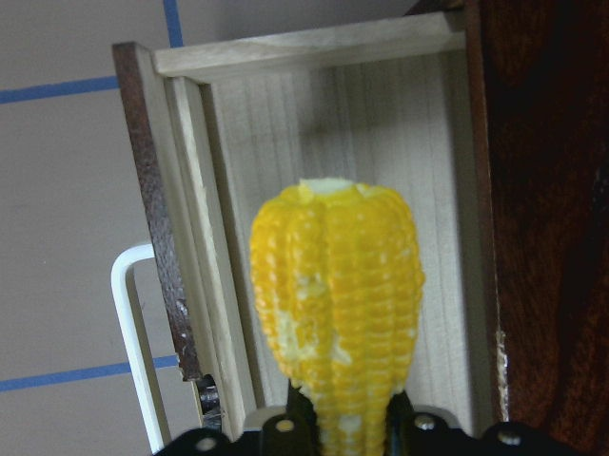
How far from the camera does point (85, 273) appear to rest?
370mm

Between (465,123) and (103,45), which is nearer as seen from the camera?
(465,123)

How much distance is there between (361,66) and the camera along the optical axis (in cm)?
22.7

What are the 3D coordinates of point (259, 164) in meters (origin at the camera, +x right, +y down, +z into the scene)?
(-0.025, -0.034, 0.232)

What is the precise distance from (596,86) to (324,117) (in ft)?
0.392

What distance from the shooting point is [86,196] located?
35.8 cm

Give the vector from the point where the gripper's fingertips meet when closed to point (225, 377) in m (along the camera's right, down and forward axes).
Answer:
(-0.051, 0.014, 0.052)

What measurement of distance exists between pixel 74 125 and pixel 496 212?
32.0 cm

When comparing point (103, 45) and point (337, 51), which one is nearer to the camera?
point (337, 51)

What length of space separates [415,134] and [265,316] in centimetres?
15.3

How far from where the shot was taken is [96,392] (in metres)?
0.392

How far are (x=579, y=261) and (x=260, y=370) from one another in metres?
0.166

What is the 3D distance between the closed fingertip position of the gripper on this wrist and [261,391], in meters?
0.102

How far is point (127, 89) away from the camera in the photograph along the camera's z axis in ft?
0.527

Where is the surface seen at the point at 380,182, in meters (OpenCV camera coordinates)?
(0.039, -0.025, 0.238)

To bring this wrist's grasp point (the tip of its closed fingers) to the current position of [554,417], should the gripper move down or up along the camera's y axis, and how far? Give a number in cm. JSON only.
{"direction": "down", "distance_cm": 2.2}

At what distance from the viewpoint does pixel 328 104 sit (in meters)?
0.229

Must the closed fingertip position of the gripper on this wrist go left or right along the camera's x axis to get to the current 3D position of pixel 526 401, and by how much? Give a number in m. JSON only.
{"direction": "right", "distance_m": 0.079}

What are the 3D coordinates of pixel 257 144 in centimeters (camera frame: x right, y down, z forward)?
(-2.6, -4.4, 23.1)

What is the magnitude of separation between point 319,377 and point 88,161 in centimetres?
31.0

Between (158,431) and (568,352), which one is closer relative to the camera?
(568,352)

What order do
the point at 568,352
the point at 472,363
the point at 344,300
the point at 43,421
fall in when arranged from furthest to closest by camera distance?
1. the point at 43,421
2. the point at 472,363
3. the point at 568,352
4. the point at 344,300

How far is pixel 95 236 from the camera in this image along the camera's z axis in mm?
365

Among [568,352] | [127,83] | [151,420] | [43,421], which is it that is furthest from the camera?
[43,421]

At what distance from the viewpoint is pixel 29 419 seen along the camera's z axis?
1.285 feet

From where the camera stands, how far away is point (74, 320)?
377mm

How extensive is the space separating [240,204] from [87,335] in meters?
0.237
